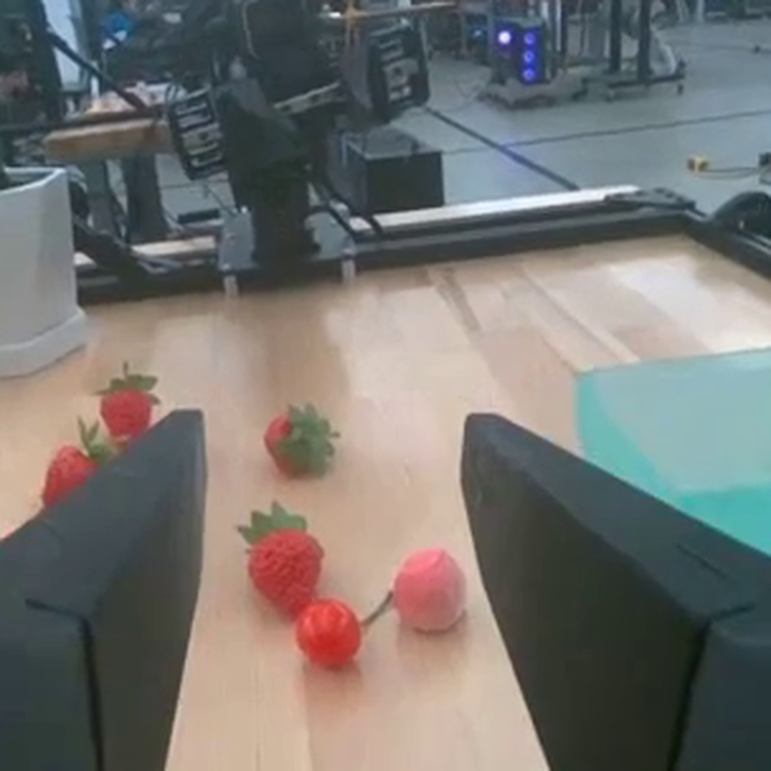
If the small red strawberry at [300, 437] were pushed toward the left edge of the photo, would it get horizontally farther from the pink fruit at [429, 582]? Yes
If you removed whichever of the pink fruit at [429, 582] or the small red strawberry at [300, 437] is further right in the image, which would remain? The small red strawberry
